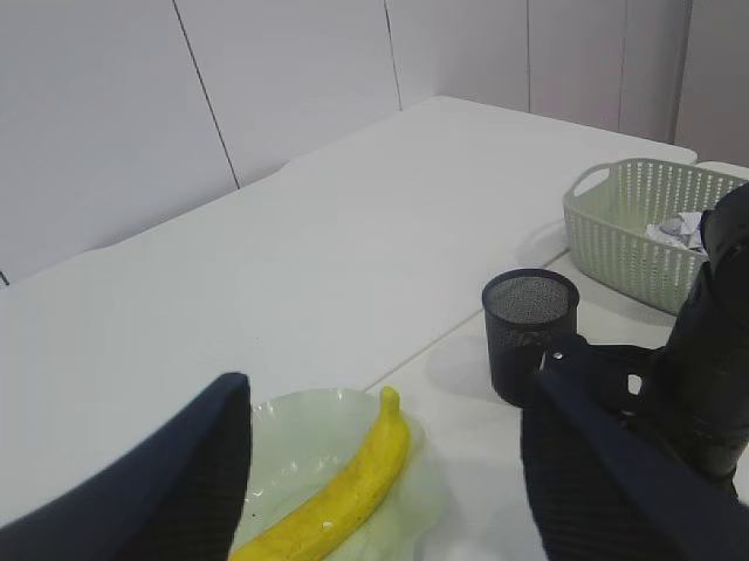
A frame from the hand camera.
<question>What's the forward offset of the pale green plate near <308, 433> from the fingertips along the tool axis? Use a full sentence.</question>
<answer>The gripper's remaining advance to be level with the pale green plate near <308, 433> is 32.7 centimetres.</answer>
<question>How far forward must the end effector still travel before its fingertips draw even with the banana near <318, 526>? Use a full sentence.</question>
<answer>Projected onto the approach axis, the distance from the fingertips to the banana near <318, 526> comes to 23.6 centimetres.</answer>
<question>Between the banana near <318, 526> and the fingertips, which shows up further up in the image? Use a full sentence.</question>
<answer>In the image, the fingertips appear further up.</answer>
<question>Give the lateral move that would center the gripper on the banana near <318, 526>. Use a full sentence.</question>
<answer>The side offset from the fingertips to the banana near <318, 526> works out to 4.7 centimetres left.</answer>
